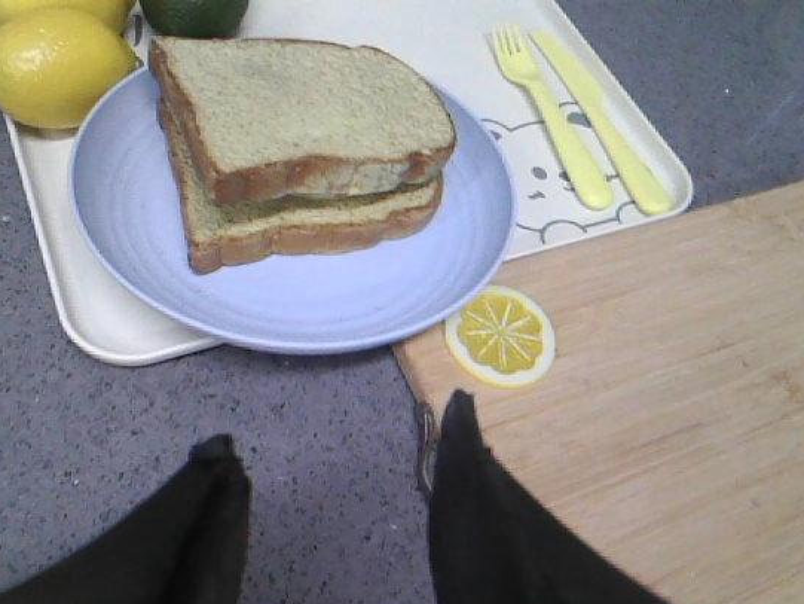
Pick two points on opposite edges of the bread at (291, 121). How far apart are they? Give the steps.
True size ≈ 13.9 cm
Endpoints: (178, 119), (453, 126)
Size in pixels = sqrt((453 - 178)^2 + (126 - 119)^2) = 275 px
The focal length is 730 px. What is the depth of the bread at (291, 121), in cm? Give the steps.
Depth = focal length * true size / size in pixels = 730 * 13.9 / 275 = 36.9 cm
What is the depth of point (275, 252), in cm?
36.7
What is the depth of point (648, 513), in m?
0.329
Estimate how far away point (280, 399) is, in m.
0.348
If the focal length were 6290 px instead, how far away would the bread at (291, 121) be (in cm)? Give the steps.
Depth = focal length * true size / size in pixels = 6290 * 13.9 / 275 = 317.9 cm
